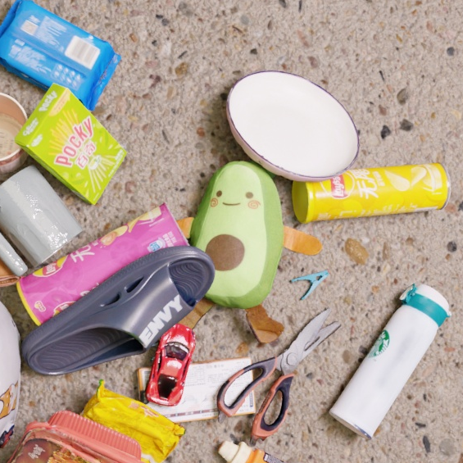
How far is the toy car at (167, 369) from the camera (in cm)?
96.5
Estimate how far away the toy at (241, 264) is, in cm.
98.9
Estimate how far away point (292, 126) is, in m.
1.00
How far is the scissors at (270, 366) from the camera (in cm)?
101.7
